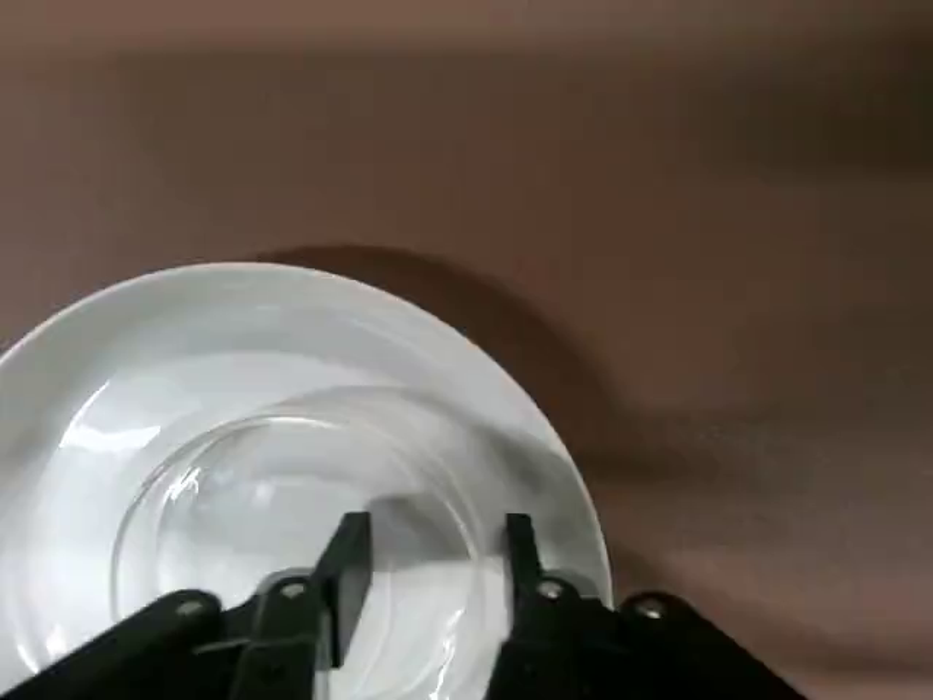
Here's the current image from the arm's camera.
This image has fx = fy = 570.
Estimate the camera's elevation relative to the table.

157 mm.

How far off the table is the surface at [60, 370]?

17 mm.

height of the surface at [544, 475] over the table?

17 mm.

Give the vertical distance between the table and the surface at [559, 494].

18 mm.

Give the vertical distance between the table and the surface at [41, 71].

0 mm.

